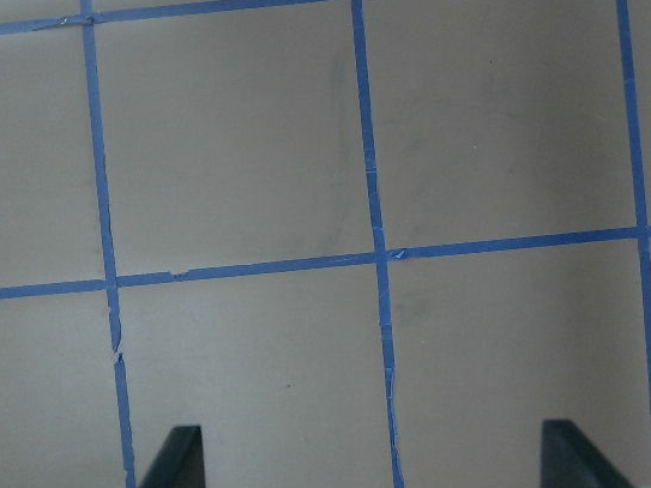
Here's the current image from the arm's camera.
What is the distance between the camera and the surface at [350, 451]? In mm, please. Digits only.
504
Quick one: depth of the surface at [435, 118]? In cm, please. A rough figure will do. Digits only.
49
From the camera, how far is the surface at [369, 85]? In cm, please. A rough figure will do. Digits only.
49
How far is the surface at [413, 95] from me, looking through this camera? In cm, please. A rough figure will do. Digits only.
49
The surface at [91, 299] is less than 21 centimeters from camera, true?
no
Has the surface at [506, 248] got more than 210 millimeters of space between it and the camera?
yes
